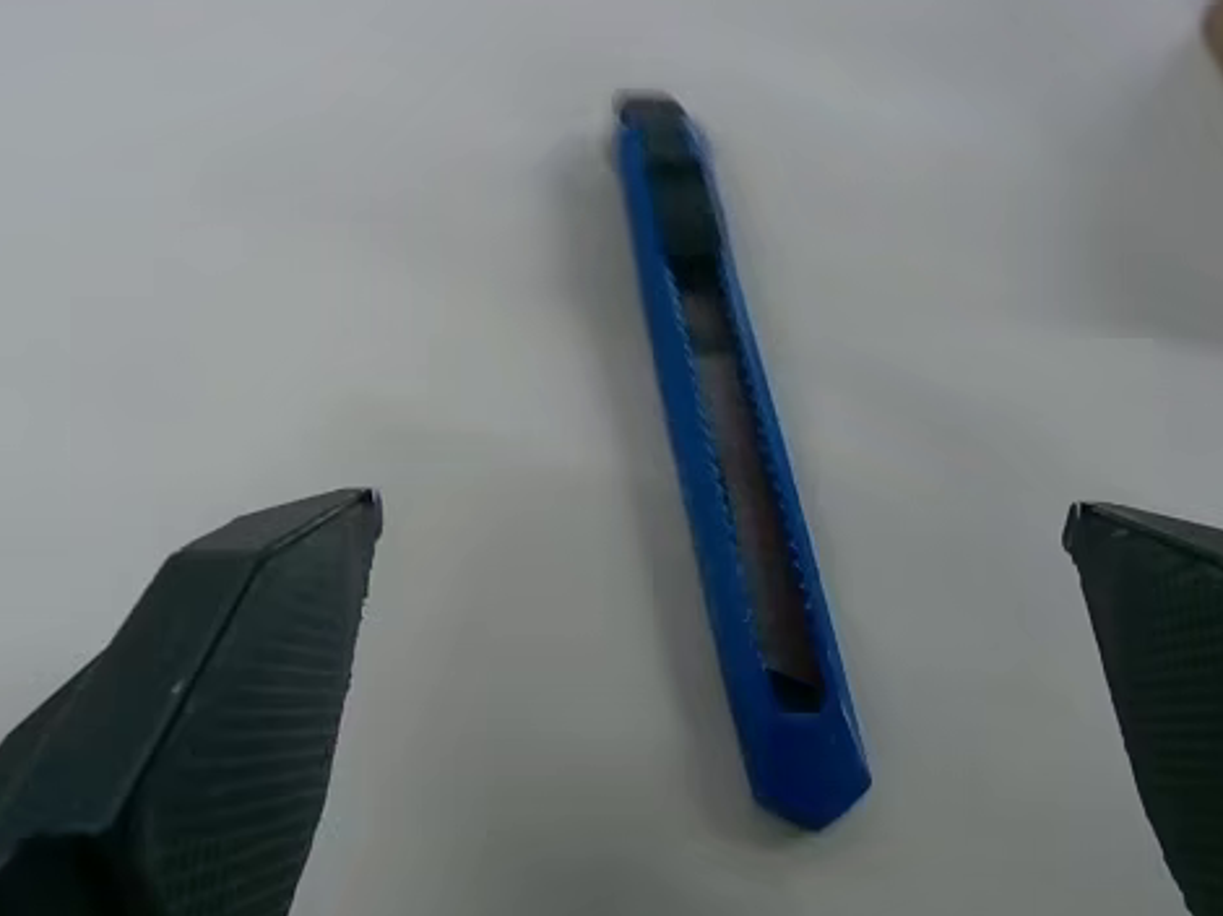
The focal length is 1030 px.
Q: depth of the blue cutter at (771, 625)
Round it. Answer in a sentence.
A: The depth of the blue cutter at (771, 625) is 5 in.
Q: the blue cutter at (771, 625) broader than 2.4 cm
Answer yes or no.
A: No.
